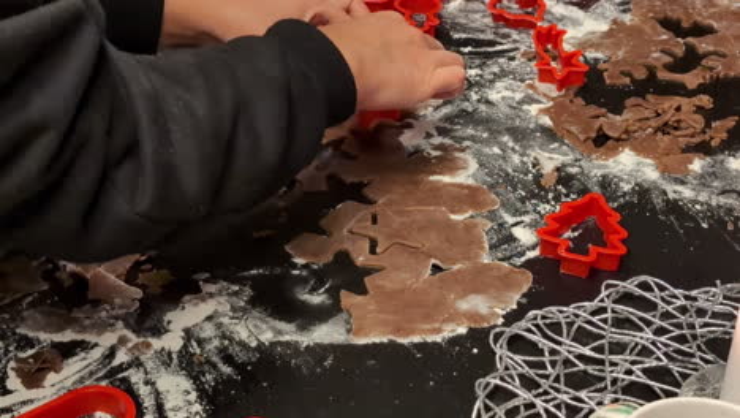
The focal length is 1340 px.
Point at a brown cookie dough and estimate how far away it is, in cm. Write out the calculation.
Position in the image: (413, 241)
Endpoints: (347, 143), (467, 326)
Span in the image = √((467 − 347)² + (326 − 143)²) = 219 px
Real span ≈ 16.8 cm
Depth = focal length × real span / span in the image = 1340 × 16.8 / 219 = 102.8 cm
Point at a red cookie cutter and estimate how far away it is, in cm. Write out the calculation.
Position in the image: (595, 252)
Endpoints: (539, 238), (628, 235)
Span in the image = √((628 − 539)² + (238 − 235)²) = 89 px
Real span ≈ 6.7 cm
Depth = focal length × real span / span in the image = 1340 × 6.7 / 89 = 100.9 cm
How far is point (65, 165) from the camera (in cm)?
87.2
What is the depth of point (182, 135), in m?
0.914
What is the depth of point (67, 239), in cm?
89.9
